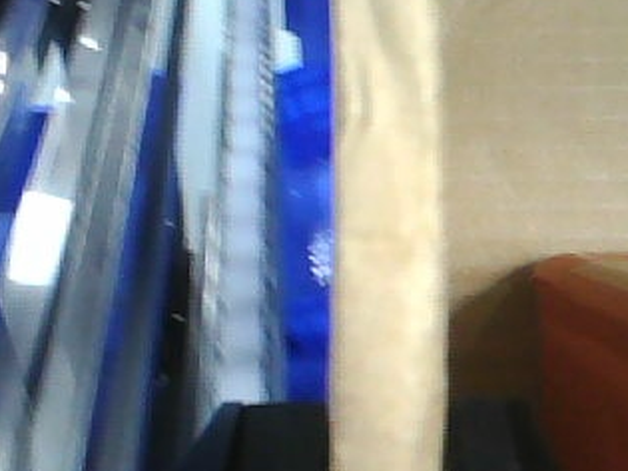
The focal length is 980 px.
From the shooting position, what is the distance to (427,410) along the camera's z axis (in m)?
0.082

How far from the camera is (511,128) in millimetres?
259

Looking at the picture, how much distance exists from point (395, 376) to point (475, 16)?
192 millimetres

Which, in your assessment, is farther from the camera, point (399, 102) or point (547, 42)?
point (547, 42)

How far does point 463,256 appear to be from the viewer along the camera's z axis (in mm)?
257

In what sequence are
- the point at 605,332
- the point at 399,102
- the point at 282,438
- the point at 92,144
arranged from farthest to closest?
1. the point at 92,144
2. the point at 605,332
3. the point at 282,438
4. the point at 399,102

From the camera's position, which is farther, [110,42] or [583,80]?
[110,42]

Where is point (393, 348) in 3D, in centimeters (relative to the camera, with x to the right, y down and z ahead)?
(0.7, 0.9, 8.1)

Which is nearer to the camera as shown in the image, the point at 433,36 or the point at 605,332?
the point at 433,36

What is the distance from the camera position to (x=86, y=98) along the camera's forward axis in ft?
2.170

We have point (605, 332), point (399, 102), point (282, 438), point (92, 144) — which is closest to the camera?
point (399, 102)

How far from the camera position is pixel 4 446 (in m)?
0.381

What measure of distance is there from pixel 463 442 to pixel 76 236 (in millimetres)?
466

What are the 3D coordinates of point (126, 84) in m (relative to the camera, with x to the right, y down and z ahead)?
(-0.131, -0.106, 0.693)

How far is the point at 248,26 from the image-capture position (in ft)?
2.319

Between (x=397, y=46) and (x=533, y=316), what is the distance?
0.612 ft

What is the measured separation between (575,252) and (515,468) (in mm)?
169

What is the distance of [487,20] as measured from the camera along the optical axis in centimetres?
25.7

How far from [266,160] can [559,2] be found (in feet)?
1.144

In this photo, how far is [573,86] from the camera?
0.259 metres

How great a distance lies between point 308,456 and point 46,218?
464 mm

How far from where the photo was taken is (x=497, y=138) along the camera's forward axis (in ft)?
0.848

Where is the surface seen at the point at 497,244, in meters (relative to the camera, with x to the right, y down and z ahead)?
(0.048, 0.002, 0.258)
